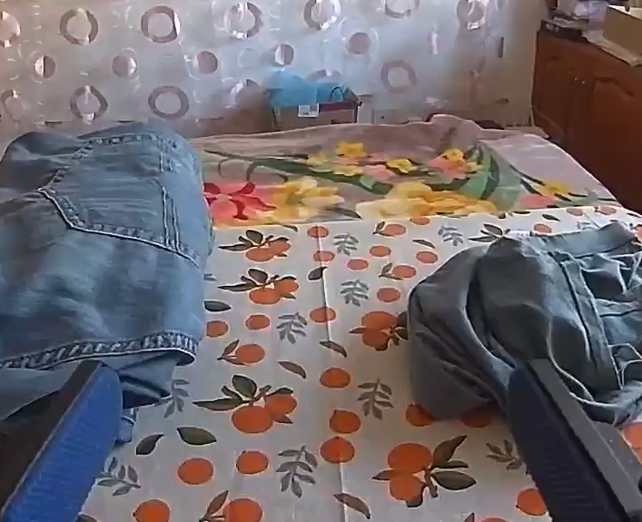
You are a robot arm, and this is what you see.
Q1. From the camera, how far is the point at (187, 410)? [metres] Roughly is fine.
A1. approx. 0.35 metres

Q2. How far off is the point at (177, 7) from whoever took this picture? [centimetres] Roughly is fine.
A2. approx. 194 centimetres

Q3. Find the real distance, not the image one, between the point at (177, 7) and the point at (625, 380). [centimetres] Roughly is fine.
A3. approx. 206 centimetres

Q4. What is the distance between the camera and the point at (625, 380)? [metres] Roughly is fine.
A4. approx. 0.33 metres

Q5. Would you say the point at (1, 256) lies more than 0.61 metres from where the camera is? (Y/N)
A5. N

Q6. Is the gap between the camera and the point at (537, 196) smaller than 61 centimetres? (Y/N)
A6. N

